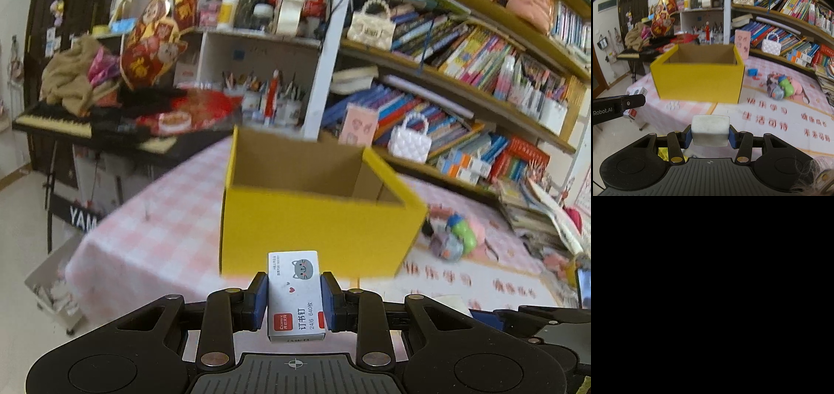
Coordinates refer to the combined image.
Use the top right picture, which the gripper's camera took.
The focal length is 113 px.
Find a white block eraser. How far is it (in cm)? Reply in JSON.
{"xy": [710, 130], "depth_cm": 12.3}
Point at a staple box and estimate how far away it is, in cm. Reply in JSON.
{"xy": [637, 91], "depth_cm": 14.5}
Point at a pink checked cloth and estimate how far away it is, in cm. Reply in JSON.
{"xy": [766, 114], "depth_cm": 28.0}
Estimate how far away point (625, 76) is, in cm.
202.5
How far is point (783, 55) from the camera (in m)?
0.576
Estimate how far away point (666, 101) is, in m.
0.320
